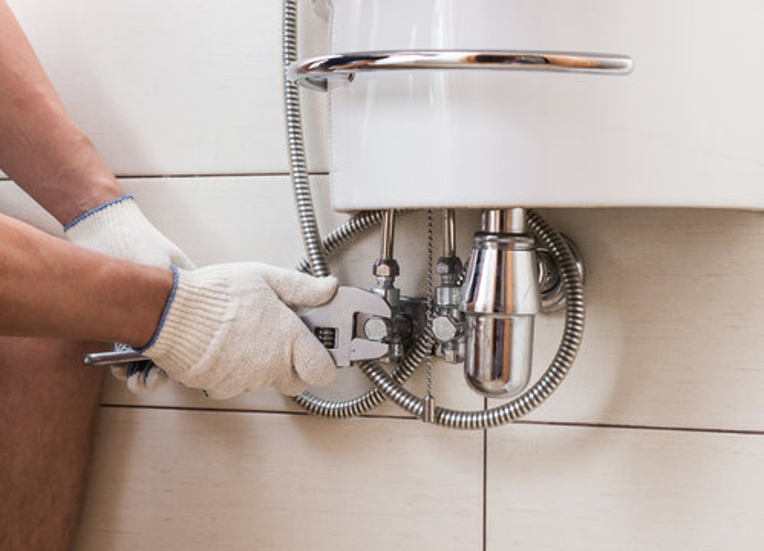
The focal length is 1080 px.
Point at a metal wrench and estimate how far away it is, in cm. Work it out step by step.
Pixel: (314, 320)
Edges: (84, 363), (391, 314)
Span in the image = √((391 - 84)² + (363 - 314)²) = 311 px
True span ≈ 25.7 cm
Distance = focal length × true span / span in the image = 1080 × 25.7 / 311 = 89.2 cm
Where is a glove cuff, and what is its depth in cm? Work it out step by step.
Pixel: (189, 322)
Edges: (164, 369), (218, 276)
Span in the image = √((218 - 164)² + (369 - 276)²) = 108 px
True span ≈ 8.4 cm
Distance = focal length × true span / span in the image = 1080 × 8.4 / 108 = 84.0 cm
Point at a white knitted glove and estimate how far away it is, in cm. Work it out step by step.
Pixel: (133, 247)
Edges: (115, 199), (152, 389)
Span in the image = √((152 - 115)² + (389 - 199)²) = 194 px
True span ≈ 16.4 cm
Distance = focal length × true span / span in the image = 1080 × 16.4 / 194 = 91.3 cm
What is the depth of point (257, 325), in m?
0.854
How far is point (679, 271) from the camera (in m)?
0.921
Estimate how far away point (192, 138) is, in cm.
99.7
